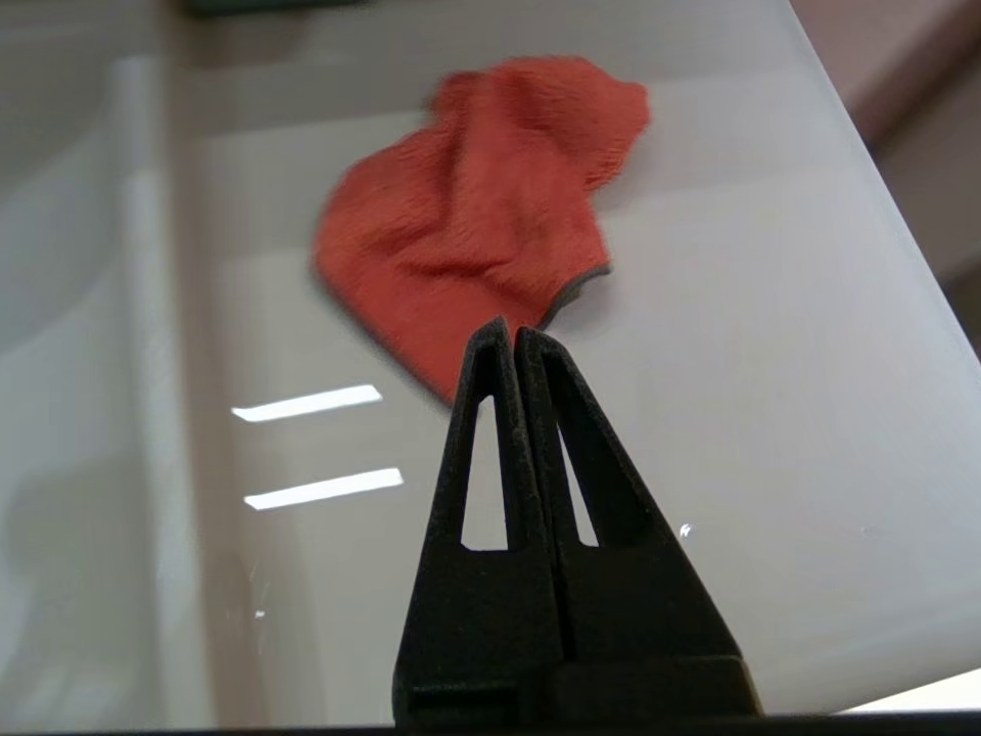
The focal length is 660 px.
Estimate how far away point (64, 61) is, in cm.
29.0
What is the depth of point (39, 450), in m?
0.305
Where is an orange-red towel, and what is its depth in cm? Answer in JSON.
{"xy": [461, 243], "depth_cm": 30.3}
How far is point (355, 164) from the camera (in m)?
0.338
